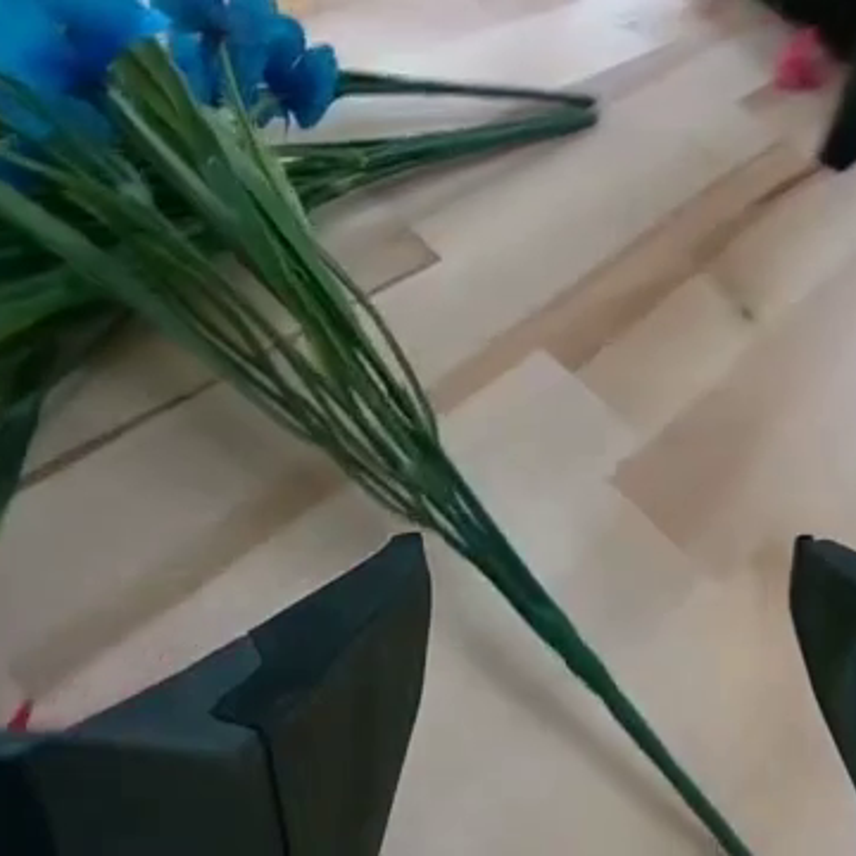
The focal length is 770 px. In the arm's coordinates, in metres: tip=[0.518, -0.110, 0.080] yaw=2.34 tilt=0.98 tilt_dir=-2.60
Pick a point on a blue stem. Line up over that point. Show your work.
Blue stem: pixel (495, 571)
Going straight down, the gripper lands at: (480, 710)
Gap right in the picture: about -0.004 m
Gap up in the picture: about 0.023 m
Picture right, in the arm's axes = (cos(yaw), sin(yaw)) = (cos(2.34), sin(2.34)) = (-0.696, 0.718)
Picture up, in the arm's axes = (-sin(yaw), cos(yaw)) = (-0.718, -0.696)
Move = gap right * picture right + gap up * picture up = -0.004 * (-0.696, 0.718) + 0.023 * (-0.718, -0.696) = (-0.014, -0.019) m
New position = tip + move = (0.518, -0.110) + (-0.014, -0.019) = (0.504, -0.129) m
Distance to move = sqrt((-0.014)^2 + (-0.019)^2) = 0.024 m
Lined up before moving (within 0.02 m)? 0.024 >= 0.02, so no
